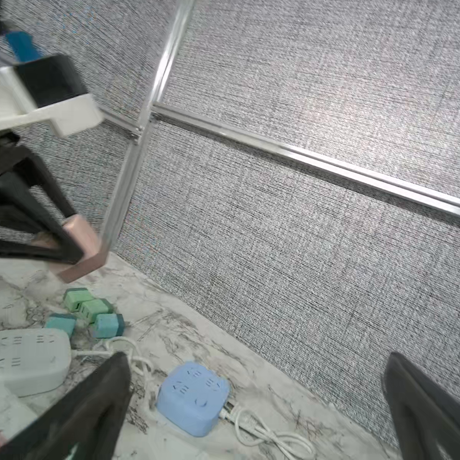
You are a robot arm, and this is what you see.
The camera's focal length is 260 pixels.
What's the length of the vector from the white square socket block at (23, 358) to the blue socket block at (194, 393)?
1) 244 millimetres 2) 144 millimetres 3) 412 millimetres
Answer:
1
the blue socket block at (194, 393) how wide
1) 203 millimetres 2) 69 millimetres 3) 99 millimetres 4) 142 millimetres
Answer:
3
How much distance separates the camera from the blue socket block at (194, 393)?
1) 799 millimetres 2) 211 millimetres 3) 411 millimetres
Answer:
3
